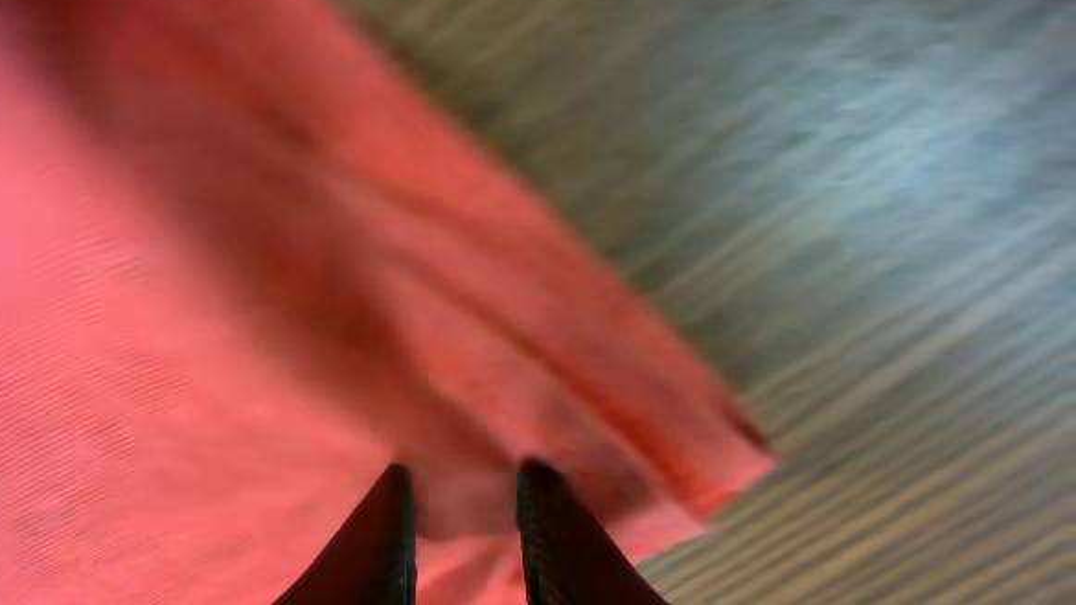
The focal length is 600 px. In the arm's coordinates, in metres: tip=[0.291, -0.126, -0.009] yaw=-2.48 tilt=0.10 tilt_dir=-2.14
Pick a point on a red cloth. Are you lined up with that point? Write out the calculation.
Red cloth: at (249, 295)
Where the gripper would land: (478, 472)
Error right in the picture ≈ -0.034 m
Error up in the picture ≈ 0.031 m
Picture right, in the arm's axes = (cos(yaw), sin(yaw)) = (cos(-2.48), sin(-2.48)) = (-0.789, -0.614)
Picture up, in the arm's axes = (-sin(yaw), cos(yaw)) = (0.614, -0.789)
Move = error right · picture right + error up · picture up = -0.034 · (-0.789, -0.614) + 0.031 · (0.614, -0.789) = (0.046, -0.004) m
New position = tip + move = (0.291, -0.126) + (0.046, -0.004) = (0.337, -0.130) m
Distance to move = √(0.046² + (-0.004)²) = 0.046 m
Lined up (within 0.02 m)? 0.046 ≥ 0.02, so no
